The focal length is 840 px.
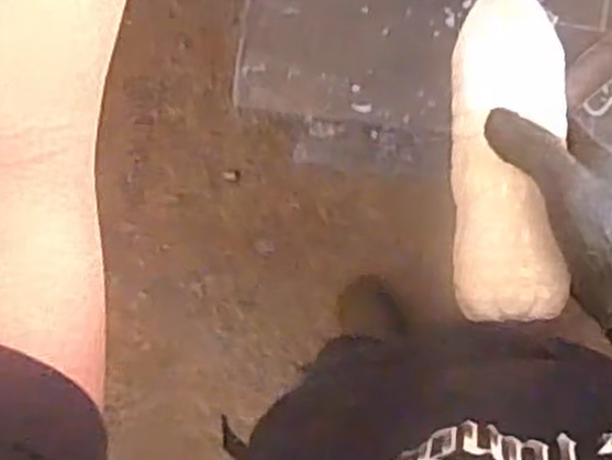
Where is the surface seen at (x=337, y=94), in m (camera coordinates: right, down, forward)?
(0.026, -0.104, 0.656)

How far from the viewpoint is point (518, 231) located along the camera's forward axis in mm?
494

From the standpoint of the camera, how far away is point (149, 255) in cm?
144.2

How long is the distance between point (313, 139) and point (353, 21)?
0.38 m

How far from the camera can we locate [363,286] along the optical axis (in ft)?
4.72

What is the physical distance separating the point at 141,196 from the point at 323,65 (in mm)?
828

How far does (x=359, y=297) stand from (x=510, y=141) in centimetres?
97.3

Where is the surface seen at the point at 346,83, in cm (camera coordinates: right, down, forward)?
(3.3, -11.3, 65.5)

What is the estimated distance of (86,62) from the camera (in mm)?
223

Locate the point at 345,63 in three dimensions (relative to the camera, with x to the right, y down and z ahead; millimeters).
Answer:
(32, -128, 655)

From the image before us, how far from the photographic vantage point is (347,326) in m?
1.44

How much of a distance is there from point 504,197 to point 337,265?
0.95 m

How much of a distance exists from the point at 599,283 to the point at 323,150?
1.952 feet

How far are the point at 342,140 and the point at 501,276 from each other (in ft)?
1.81

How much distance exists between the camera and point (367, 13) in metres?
0.66

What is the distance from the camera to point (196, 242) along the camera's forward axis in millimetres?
1457

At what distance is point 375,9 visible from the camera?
2.151ft

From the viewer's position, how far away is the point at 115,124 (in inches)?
55.75
